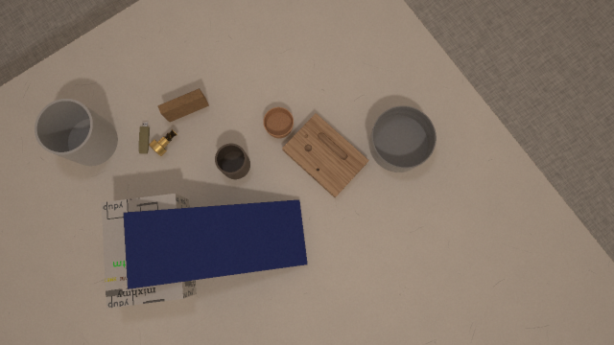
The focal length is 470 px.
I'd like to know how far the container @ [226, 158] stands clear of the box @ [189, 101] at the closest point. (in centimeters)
7
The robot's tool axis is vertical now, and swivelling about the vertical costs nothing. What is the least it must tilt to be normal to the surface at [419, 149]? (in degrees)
0
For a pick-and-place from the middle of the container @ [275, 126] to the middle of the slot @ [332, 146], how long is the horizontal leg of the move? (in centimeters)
8
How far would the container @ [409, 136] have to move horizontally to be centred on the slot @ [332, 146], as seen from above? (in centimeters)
9
